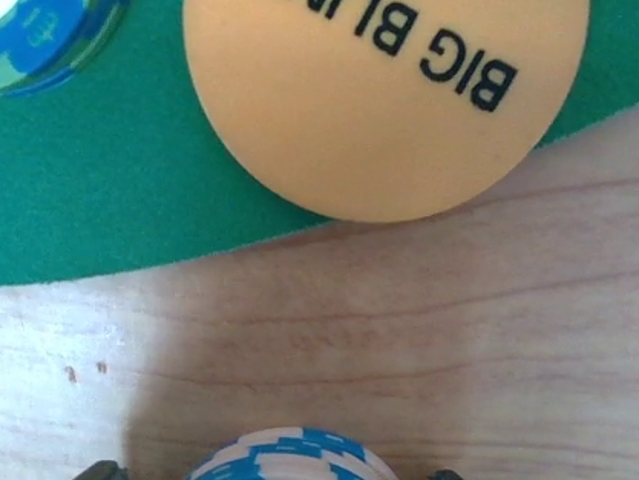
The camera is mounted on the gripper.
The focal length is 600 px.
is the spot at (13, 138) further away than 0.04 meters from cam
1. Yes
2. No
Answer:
1
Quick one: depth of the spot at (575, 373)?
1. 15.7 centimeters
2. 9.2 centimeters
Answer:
2
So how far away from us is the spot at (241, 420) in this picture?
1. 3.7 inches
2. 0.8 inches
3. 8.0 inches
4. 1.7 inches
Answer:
1
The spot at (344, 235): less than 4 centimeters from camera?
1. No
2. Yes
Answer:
1
